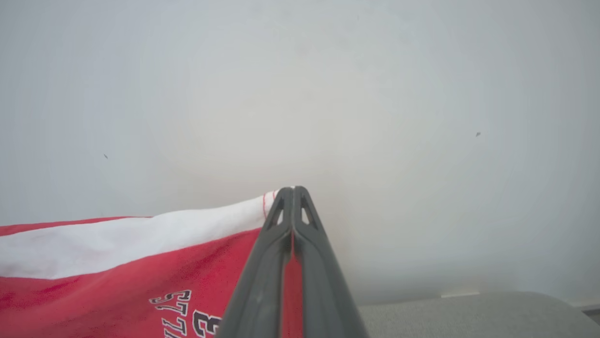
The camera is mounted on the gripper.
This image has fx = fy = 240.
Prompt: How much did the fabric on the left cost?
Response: I can't tell its price from a photo.

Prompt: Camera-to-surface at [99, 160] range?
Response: About 0.401m

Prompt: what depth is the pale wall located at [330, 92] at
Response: About 0.334m

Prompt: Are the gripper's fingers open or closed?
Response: Closed, or very nearly so

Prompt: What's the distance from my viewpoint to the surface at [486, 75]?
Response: About 0.309m

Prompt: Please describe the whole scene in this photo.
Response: A dark grey gripper points forward from the bottom of the view towards a plain, pale wall with a couple of small dark marks on it. On the left is a piece of red and white fabric with lettering on it. A grey surface with a rounded corner runs along the lower right.

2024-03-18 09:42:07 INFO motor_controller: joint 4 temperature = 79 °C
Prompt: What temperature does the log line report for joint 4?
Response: The log line reports 79 °C for joint 4.

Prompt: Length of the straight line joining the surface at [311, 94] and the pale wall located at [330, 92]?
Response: About 0.026m

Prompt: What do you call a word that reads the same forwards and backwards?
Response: A palindrome

